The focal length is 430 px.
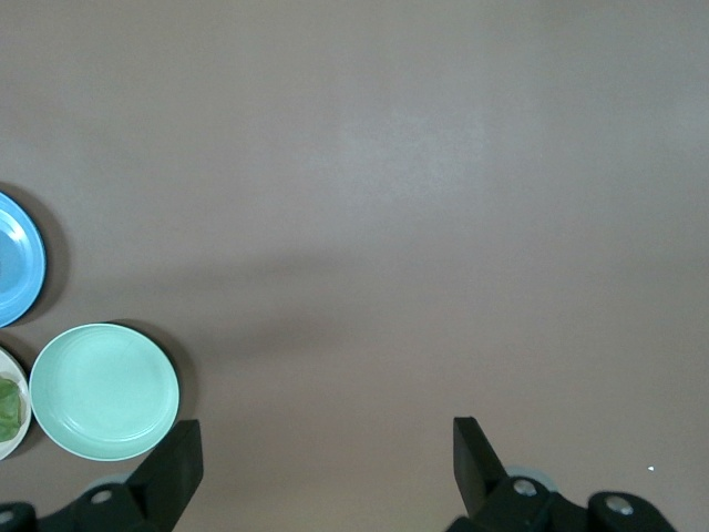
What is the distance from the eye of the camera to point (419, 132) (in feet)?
1.88

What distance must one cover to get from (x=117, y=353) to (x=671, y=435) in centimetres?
83.4

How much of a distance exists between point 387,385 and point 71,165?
20.56 inches

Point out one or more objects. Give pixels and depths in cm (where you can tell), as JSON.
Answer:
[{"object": "blue plate", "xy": [16, 273], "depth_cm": 56.3}, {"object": "lettuce", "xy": [8, 406]}]

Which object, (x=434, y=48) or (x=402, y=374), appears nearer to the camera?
(x=434, y=48)

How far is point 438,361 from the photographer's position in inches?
24.47

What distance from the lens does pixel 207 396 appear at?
61.4 cm

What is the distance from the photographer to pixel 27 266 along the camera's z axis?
56.2 centimetres

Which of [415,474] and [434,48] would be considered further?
[415,474]

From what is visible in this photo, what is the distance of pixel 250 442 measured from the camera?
628 mm

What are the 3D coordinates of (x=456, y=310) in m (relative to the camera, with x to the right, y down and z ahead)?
(0.142, 0.061, 0.611)

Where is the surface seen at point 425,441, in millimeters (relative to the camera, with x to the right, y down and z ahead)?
(103, 260, 639)

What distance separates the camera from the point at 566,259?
1.992ft

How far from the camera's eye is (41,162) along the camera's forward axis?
0.56 metres

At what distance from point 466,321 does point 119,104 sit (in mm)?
551

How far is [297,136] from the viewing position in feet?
1.86

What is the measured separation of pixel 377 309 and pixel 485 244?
17.7cm
